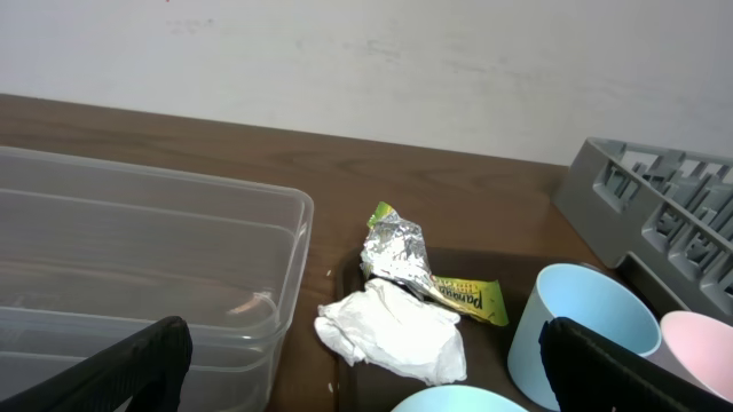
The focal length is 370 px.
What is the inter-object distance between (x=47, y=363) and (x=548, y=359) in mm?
211

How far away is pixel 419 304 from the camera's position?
29.8 cm

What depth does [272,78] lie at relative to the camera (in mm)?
560

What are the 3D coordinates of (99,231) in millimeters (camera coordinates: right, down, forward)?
(-208, 20, 284)

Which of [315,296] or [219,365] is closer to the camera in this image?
[219,365]

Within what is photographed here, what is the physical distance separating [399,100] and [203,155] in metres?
0.302

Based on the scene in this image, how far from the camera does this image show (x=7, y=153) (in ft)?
0.828

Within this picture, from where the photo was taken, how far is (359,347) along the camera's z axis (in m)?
0.253

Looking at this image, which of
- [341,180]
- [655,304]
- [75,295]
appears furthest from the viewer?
[341,180]

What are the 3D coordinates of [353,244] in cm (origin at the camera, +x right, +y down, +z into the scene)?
(-1.7, 4.0, 38.9)

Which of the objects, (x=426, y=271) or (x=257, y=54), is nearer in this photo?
(x=426, y=271)

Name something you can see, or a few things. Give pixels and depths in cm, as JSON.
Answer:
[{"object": "napkin", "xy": [395, 332], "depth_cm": 27.6}]

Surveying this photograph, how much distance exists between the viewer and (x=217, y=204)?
27.2cm

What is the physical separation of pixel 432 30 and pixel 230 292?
45.0 centimetres

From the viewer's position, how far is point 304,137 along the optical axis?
0.590 metres

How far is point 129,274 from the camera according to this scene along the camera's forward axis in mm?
303

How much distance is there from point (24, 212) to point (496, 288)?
0.391 meters

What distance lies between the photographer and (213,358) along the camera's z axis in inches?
6.77
